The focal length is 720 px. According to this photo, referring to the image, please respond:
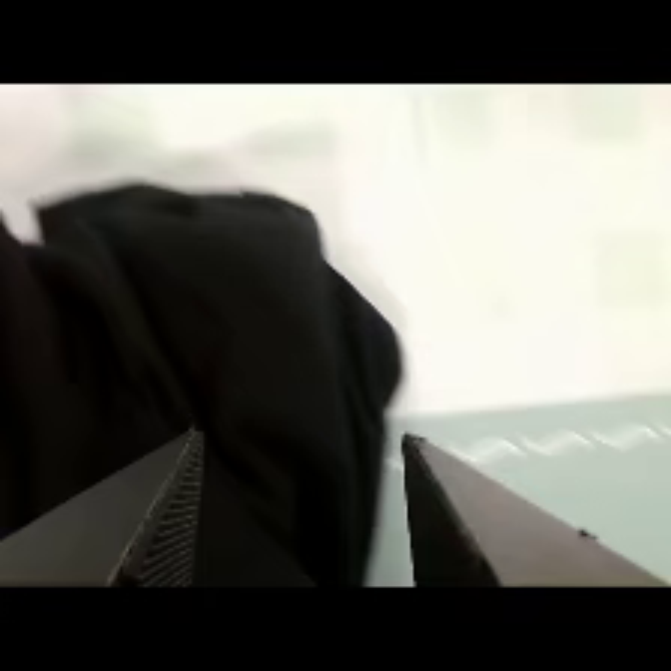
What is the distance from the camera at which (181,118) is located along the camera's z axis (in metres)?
0.327

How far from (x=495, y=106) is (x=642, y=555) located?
8.84 inches

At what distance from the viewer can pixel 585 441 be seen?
0.341 meters

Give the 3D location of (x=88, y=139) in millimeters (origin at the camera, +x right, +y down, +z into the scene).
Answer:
(-101, -93, 322)

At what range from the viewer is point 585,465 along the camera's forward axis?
340 mm

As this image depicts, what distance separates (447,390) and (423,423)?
0.063 feet

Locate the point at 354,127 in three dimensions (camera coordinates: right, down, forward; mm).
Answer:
(20, -103, 336)

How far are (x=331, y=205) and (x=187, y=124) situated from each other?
0.075 metres

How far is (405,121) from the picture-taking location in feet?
1.113

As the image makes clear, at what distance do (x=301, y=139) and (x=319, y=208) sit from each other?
0.109ft

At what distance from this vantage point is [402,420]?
333 millimetres

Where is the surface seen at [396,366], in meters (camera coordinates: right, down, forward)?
(0.038, 0.009, 0.329)

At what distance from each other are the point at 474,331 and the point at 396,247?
5.4 cm

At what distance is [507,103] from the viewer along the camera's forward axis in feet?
1.133

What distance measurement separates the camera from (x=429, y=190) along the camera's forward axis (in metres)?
0.340

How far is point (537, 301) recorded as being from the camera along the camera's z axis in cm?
34.3

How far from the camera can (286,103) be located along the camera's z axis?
33.3cm

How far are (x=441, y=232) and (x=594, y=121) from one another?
95 millimetres
